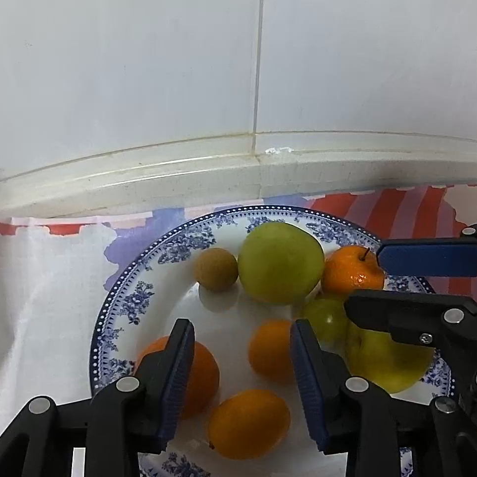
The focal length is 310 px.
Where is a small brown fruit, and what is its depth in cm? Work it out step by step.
Position in the image: (215, 269)
Endpoints: (215, 247), (215, 292)
Apparent span = 292 − 247 = 45 px
Real span ≈ 2.7 cm
Depth = focal length × real span / apparent span = 310 × 2.7 / 45 = 18.6 cm
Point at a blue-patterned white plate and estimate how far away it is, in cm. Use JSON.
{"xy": [125, 310], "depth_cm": 17.0}
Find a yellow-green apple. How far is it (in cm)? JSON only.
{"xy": [386, 359], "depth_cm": 12.3}
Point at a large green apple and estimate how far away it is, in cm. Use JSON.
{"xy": [278, 263], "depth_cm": 15.8}
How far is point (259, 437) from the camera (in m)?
0.110
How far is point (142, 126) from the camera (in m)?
0.192
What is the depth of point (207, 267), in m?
0.181
